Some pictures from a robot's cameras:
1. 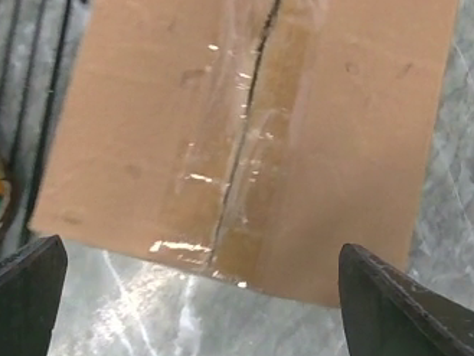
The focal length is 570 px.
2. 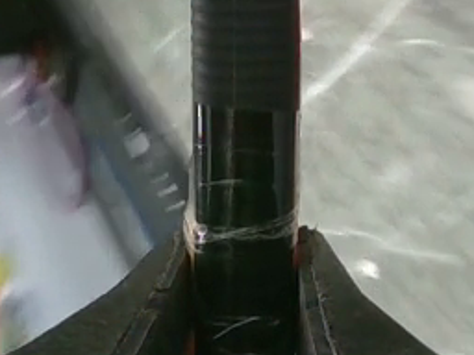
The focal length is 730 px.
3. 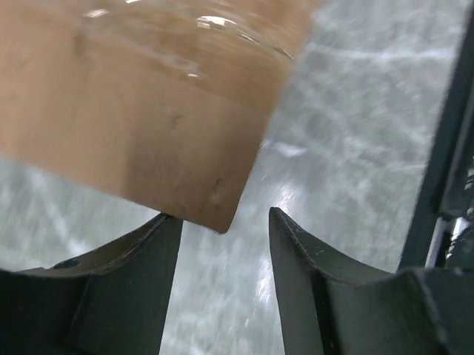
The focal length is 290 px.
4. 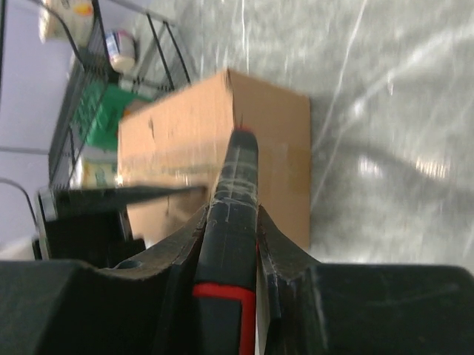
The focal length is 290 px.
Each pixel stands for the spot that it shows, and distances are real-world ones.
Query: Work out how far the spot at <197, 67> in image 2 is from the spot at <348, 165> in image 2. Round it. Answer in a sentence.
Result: That's roughly 8 in.
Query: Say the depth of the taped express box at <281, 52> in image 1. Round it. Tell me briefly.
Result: Roughly 10 in from the viewpoint.
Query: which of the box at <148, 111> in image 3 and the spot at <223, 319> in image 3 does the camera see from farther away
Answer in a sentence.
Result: I think the spot at <223, 319> in image 3.
